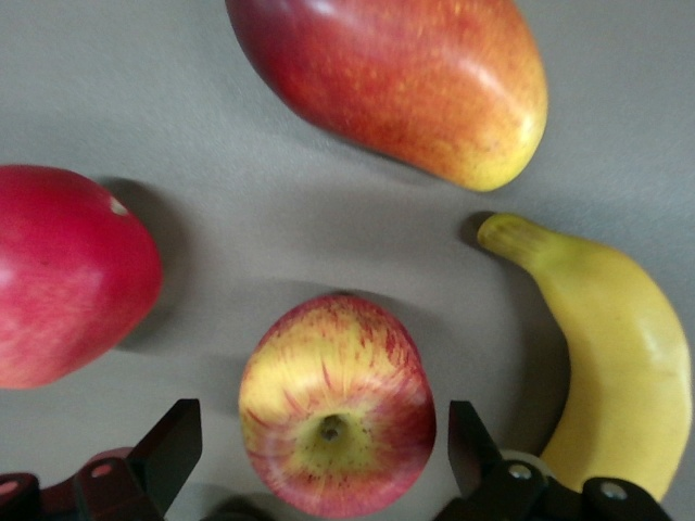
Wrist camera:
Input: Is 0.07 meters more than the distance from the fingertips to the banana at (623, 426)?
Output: no
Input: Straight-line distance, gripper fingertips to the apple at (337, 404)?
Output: roughly 0.041 meters
